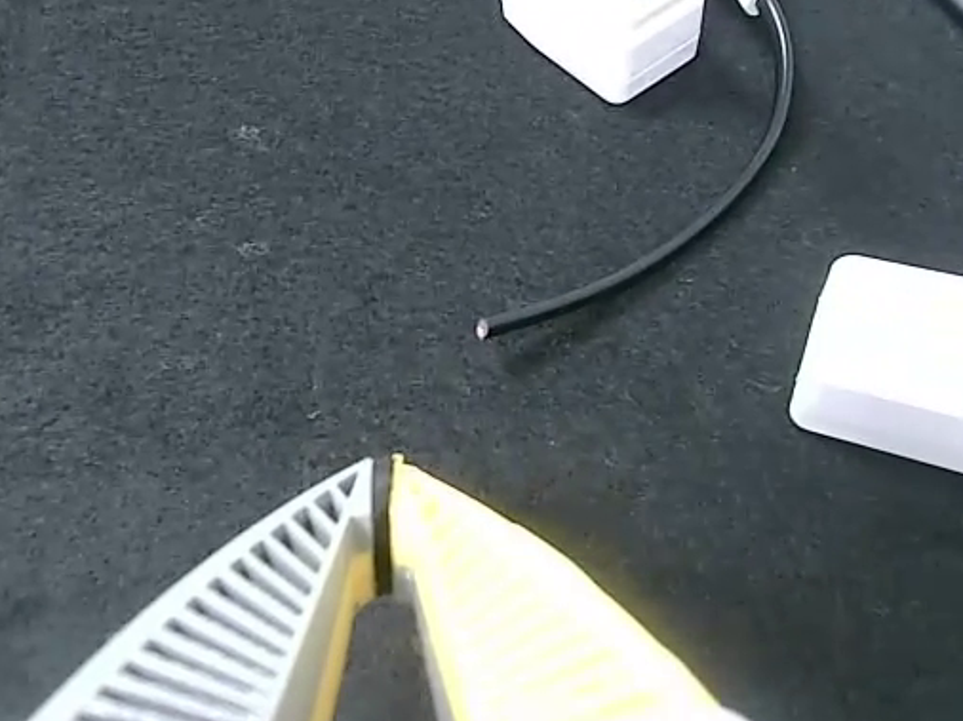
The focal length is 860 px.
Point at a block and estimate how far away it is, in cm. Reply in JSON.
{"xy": [933, 368], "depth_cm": 14.3}
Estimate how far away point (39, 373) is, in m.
0.178
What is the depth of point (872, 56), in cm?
21.7
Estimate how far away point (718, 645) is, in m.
0.139
